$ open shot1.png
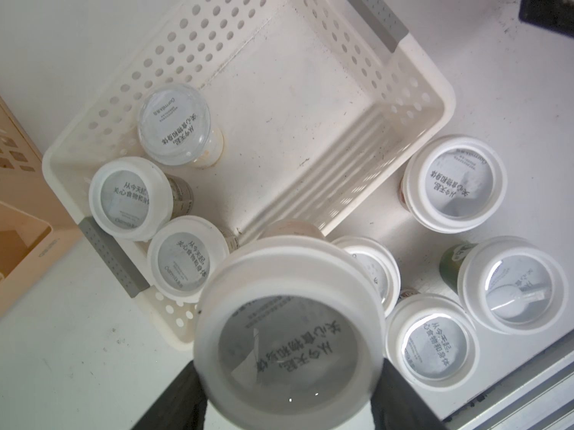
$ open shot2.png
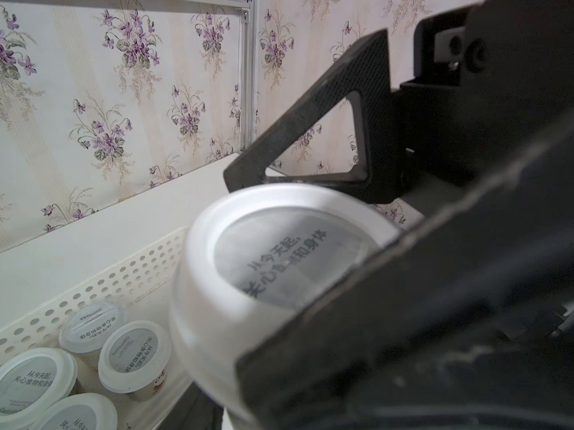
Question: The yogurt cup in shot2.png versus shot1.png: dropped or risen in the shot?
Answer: Dropped

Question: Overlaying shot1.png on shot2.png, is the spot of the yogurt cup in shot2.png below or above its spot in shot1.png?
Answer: Below

